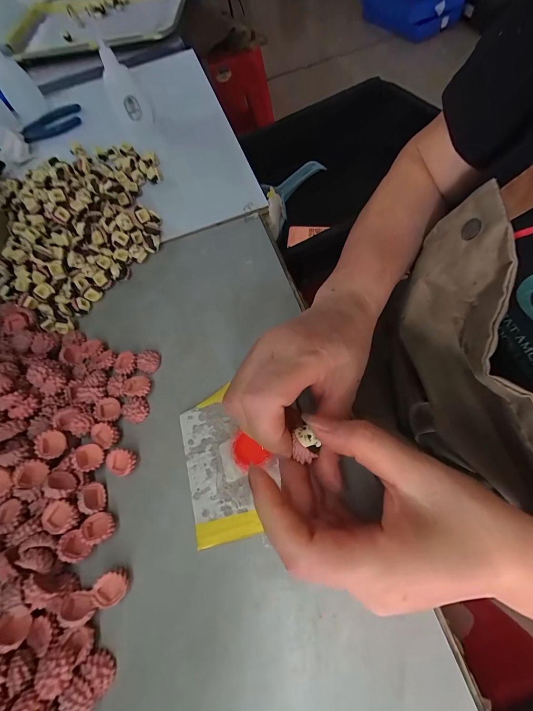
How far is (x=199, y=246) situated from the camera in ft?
1.014

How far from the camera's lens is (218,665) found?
0.176 m

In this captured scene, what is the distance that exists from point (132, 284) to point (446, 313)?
0.929 ft

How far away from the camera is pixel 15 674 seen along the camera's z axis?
167 millimetres

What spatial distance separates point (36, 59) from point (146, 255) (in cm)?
49.4

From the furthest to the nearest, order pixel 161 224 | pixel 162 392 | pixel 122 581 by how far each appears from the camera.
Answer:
1. pixel 161 224
2. pixel 162 392
3. pixel 122 581

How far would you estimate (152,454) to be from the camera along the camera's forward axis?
232 millimetres

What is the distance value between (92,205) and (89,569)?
1.052 ft

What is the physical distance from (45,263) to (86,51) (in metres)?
0.462

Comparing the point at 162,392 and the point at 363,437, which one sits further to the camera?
the point at 162,392

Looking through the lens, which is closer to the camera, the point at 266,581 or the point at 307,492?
the point at 307,492

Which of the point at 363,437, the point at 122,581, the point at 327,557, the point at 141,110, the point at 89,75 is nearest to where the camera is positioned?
the point at 327,557

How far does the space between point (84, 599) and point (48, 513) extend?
5.7 centimetres

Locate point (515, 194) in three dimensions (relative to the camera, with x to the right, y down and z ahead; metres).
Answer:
(0.143, -0.093, 0.176)

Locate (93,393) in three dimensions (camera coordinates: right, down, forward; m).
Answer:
(-0.135, 0.030, 0.238)

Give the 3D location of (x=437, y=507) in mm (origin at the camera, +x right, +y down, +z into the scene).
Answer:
(79, 70, 141)

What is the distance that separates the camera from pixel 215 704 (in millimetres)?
169

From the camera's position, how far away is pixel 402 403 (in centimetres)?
35.7

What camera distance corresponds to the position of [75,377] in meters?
0.253

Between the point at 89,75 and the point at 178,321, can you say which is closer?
the point at 178,321

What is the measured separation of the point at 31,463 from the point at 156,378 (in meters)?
0.100

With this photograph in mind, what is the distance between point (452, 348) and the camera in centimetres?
25.7

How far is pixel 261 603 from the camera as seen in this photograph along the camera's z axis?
0.187 metres
